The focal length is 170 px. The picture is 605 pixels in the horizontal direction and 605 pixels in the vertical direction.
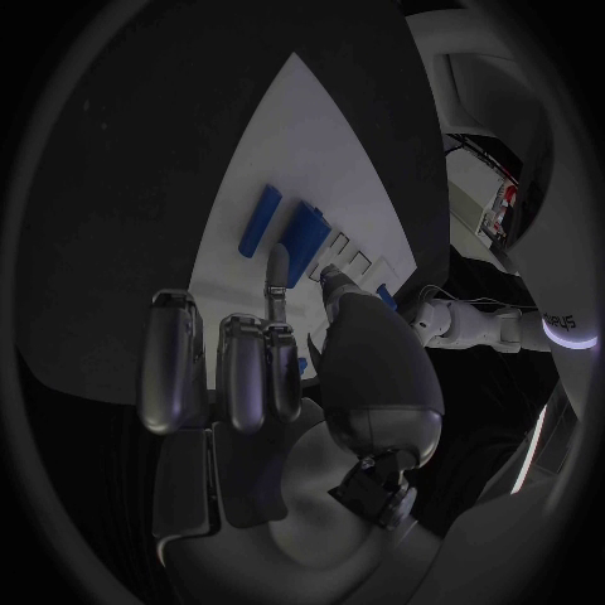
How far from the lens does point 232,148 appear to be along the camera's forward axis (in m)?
0.096

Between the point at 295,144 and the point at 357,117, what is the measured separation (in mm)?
62

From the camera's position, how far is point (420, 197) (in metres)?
0.202

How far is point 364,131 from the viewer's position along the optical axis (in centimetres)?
12.0

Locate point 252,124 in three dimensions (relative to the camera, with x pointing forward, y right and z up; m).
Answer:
(0.089, -0.031, 0.097)

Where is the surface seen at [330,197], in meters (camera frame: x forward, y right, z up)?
(0.151, 0.031, 0.081)

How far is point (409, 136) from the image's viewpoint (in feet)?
0.445

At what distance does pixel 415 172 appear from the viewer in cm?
17.0

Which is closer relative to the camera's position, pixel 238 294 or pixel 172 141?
pixel 172 141

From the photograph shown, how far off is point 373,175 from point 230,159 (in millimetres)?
142

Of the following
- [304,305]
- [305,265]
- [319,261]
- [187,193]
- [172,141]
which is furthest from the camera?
[304,305]

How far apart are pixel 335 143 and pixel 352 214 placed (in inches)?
2.72

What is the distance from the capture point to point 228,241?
136 mm

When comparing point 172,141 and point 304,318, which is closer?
point 172,141

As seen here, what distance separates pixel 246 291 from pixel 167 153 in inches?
5.09

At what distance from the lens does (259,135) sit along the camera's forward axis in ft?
0.313

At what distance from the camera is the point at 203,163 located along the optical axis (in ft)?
0.307

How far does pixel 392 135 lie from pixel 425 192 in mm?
120

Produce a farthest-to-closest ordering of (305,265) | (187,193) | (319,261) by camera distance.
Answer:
(319,261) > (305,265) > (187,193)

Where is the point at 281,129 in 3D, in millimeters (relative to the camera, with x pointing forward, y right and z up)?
(98, -12, 100)

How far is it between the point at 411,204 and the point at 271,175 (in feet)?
0.690

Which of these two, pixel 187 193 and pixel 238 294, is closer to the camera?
pixel 187 193

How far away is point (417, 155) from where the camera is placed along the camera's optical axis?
155 mm
